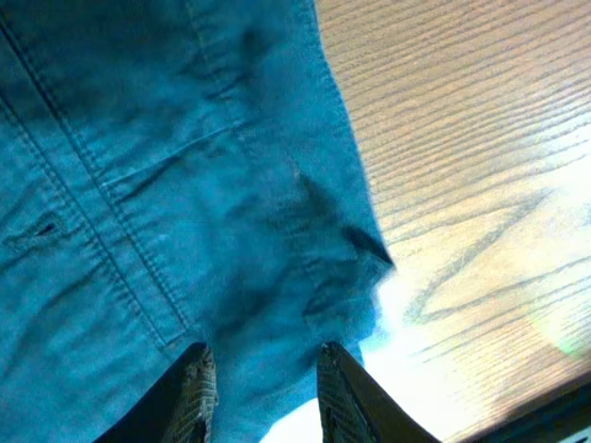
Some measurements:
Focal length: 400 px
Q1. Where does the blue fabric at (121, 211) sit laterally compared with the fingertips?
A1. 2.5 inches left

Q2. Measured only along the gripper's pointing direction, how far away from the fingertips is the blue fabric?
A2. Approx. 3.5 inches

